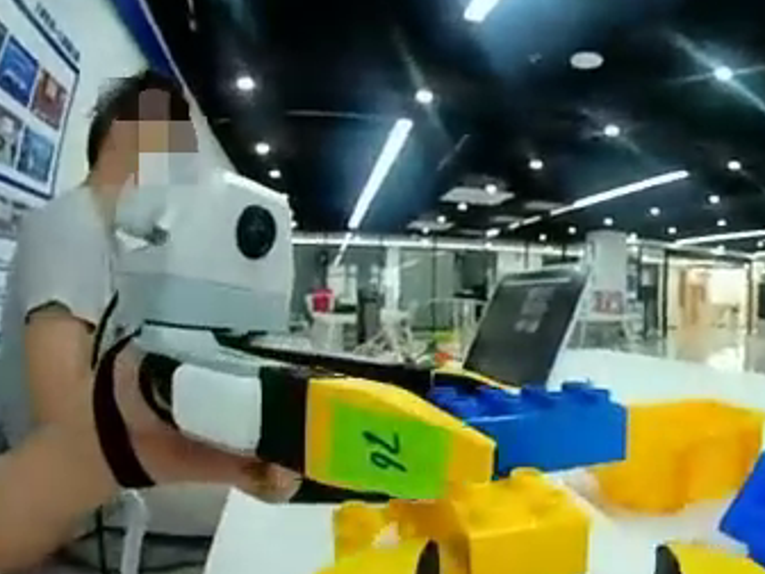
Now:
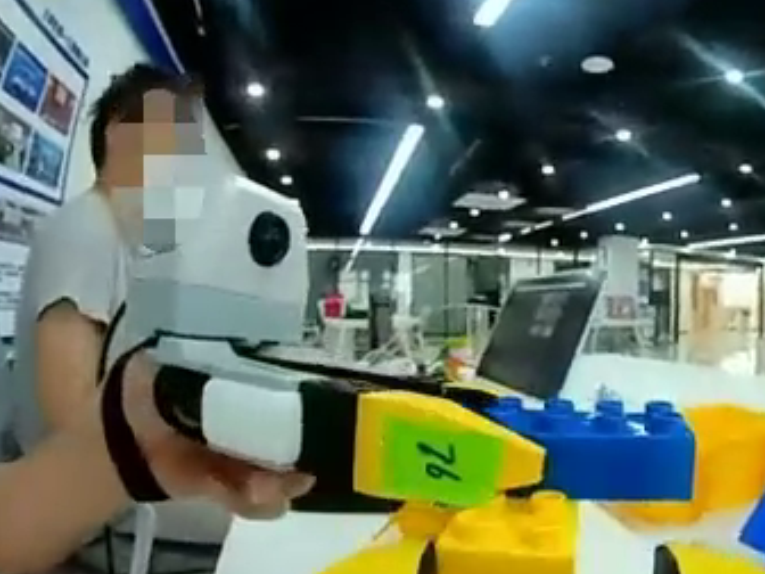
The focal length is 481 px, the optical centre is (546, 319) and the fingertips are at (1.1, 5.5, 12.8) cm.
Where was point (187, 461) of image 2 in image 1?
[172, 448]
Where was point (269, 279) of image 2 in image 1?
[255, 271]
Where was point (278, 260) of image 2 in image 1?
[264, 253]
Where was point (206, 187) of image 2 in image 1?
[196, 183]
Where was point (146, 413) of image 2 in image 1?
[134, 400]
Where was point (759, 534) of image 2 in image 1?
[737, 524]
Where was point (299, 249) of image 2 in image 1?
[285, 242]
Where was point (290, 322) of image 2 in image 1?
[275, 313]
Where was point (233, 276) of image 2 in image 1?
[220, 268]
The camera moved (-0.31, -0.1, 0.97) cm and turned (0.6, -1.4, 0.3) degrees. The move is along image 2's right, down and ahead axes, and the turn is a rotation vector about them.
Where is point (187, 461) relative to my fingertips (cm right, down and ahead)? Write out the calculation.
Match in image 1: (172, 448)
Lens distortion: too large to triangulate
Depth by eye ≈ 15.2 cm
Right of the camera ≈ -14.8 cm
Down from the camera ≈ 5.9 cm
From the fingertips = (right, down, depth) - fingertips = (-14.8, 5.9, 15.2) - (1.1, 5.5, 12.8) = (-15.9, 0.4, 2.4) cm
Between the fingers? no
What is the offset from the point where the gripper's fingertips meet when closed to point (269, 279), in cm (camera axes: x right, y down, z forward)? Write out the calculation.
Match in image 1: (255, 271)
Lens distortion: too large to triangulate
Depth by eye ≈ 17.0 cm
Right of the camera ≈ -11.1 cm
Down from the camera ≈ -1.6 cm
From the fingertips = (right, down, depth) - fingertips = (-11.1, -1.6, 17.0) - (1.1, 5.5, 12.8) = (-12.2, -7.1, 4.2) cm
Between the fingers? no
